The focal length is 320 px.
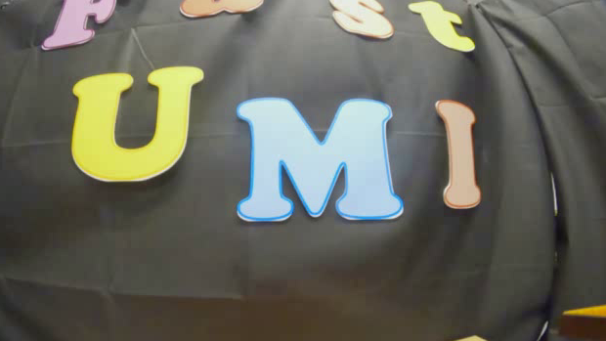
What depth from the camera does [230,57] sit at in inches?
30.52

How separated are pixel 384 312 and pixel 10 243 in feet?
3.263

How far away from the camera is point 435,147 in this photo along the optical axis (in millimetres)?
829

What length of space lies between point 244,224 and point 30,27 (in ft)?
3.695

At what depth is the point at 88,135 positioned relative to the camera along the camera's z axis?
65.3 centimetres

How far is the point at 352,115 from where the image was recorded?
0.773 meters

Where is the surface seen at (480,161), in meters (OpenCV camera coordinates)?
(0.551, -0.054, 0.853)

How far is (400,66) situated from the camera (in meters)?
0.866

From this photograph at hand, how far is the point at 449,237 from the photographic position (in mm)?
764

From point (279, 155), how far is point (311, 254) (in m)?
0.263

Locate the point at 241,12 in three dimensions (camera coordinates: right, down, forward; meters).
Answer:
(-0.148, -0.560, 0.840)

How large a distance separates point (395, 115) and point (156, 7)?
805mm

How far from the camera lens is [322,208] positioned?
0.706m

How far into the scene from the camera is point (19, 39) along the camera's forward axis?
68.3 centimetres

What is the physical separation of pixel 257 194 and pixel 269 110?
0.761 ft

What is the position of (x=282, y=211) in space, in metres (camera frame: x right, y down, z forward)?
(-0.044, 0.103, 0.687)

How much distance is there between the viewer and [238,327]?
601 millimetres

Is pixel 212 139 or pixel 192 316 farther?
pixel 212 139

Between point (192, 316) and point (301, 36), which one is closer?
point (192, 316)

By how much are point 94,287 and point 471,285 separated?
39.51 inches

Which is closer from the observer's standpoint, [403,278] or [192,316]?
[192,316]
